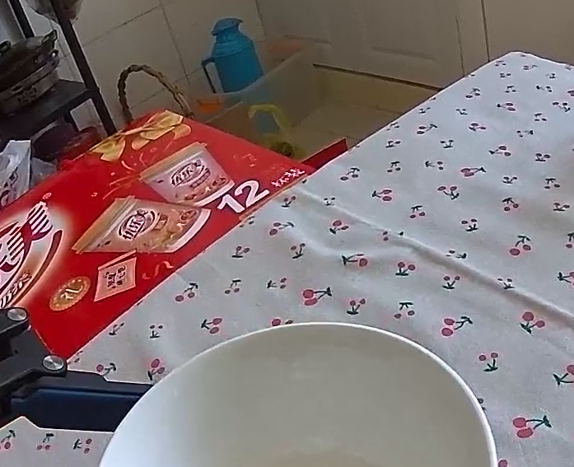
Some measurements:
Prompt: What's the camera depth reading for the white bowl at (324, 451)? In centimetres, please. Roughly is fine. Reply in plain English.
Response: The white bowl at (324, 451) has a depth from the camera of 16 cm.

Prompt: What's the depth of the spot at (500, 382) in this frame? In centimetres, please. Roughly is fine. Reply in plain English.
Response: The distance from the camera to the spot at (500, 382) is 28 cm.

Prompt: Which lies at the greater depth: the spot at (39, 382) or the red carton at (100, 228)? Reply in plain English.
Response: Comparing the red carton at (100, 228) and the spot at (39, 382), the more distant object is the red carton at (100, 228).

